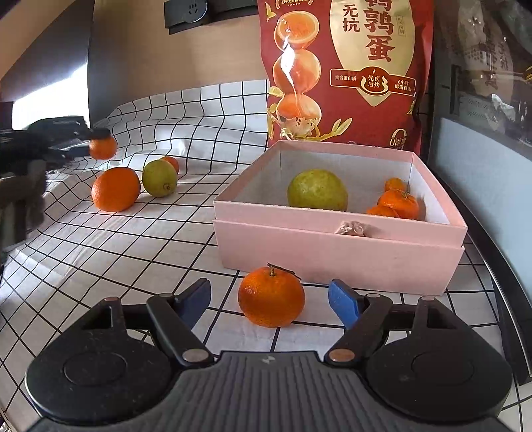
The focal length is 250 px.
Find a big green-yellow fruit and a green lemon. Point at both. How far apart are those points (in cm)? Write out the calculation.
Big green-yellow fruit: pixel (318, 189), depth ~ 23.8 cm
Green lemon: pixel (160, 178), depth ~ 33.9 cm
Offset in the image plane ~ 21.1 cm
Depth offset = 33.9 - 23.8 = 10.1 cm
Distance = sqrt(offset in the image plane**2 + depth offset**2) = sqrt(21.1**2 + 10.1**2) = 23.4 cm
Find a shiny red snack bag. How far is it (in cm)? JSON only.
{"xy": [346, 69], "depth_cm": 27.3}
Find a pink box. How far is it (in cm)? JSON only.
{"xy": [339, 252], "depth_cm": 17.4}
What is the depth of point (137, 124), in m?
0.468
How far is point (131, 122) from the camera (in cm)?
47.1
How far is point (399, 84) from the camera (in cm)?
25.2
